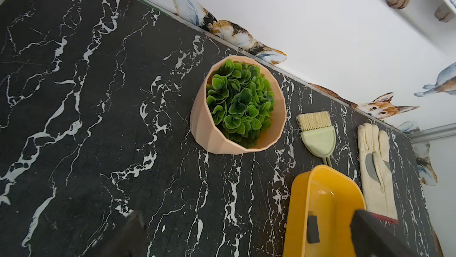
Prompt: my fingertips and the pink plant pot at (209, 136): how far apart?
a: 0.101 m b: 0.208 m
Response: b

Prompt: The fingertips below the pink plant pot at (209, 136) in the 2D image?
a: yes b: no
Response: a

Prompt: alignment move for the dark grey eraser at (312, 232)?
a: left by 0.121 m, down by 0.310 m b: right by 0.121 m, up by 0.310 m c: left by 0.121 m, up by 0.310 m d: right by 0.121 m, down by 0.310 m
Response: d

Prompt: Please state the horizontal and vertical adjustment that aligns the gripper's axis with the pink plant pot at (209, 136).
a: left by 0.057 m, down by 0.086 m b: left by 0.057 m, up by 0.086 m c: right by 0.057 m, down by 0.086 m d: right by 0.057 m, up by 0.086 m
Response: a

